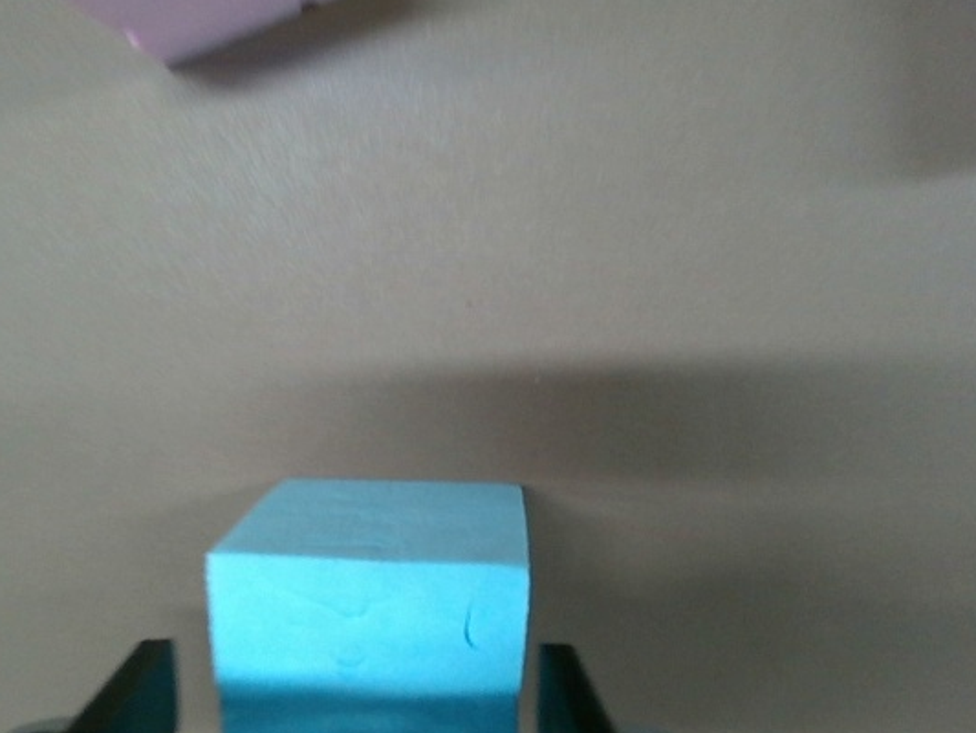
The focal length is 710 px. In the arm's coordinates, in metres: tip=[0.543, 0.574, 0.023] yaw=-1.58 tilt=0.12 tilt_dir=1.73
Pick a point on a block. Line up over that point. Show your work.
Block: at (370, 598)
Spot straight below the gripper: (362, 667)
Offset right in the picture ≈ 0.007 m
Offset up in the picture ≈ 0.028 m
Picture right, in the arm's axes = (cos(yaw), sin(yaw)) = (cos(-1.58), sin(-1.58)) = (-0.009, -1.000)
Picture up, in the arm's axes = (-sin(yaw), cos(yaw)) = (1.000, -0.009)
Move = offset right · picture right + offset up · picture up = 0.007 · (-0.009, -1.000) + 0.028 · (1.000, -0.009) = (0.028, -0.007) m
Goal = tip + move = (0.543, 0.574) + (0.028, -0.007) = (0.571, 0.567) m
Length of the move = √(0.028² + (-0.007)²) = 0.029 m
Already lined up (within 0.02 m)? 0.029 ≥ 0.02, so no
